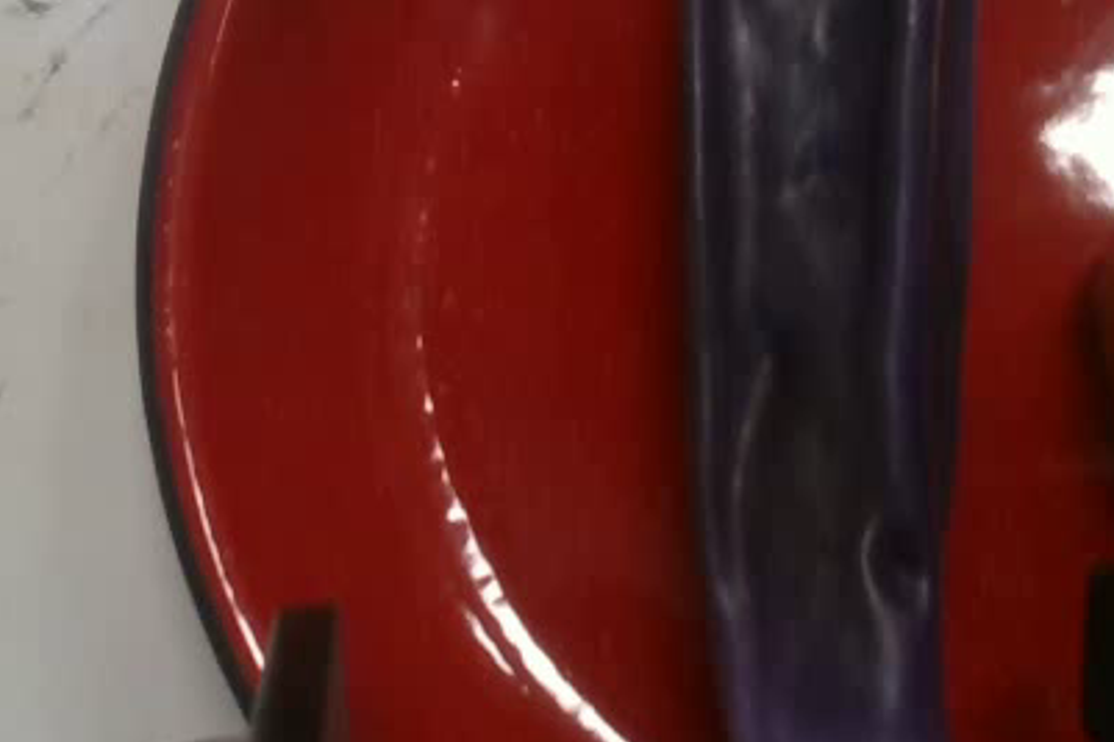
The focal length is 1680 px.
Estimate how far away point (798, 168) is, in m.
0.214
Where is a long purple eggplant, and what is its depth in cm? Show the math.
Location: (829, 40)
Opposite edges: (695, 293), (962, 293)
Span in the image = 962 − 695 = 267 px
Actual span ≈ 3.4 cm
Distance = focal length × actual span / span in the image = 1680 × 3.4 / 267 = 21.4 cm
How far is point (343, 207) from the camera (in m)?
0.256
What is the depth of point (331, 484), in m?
0.246
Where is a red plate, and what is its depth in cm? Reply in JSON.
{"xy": [415, 257], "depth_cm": 25.8}
